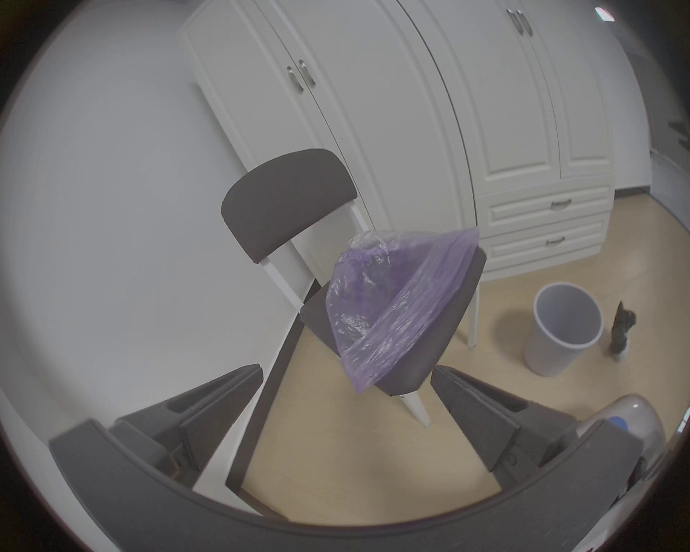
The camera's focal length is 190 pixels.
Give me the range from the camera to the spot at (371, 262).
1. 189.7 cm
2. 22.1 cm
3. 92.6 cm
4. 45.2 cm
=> 4
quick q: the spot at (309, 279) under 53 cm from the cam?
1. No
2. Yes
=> 1
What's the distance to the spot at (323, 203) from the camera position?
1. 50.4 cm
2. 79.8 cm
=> 1
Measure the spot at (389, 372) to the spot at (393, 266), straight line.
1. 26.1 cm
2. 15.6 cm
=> 1
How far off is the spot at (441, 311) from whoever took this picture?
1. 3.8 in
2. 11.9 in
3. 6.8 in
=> 2
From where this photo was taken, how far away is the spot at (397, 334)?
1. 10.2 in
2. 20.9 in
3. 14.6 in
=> 1
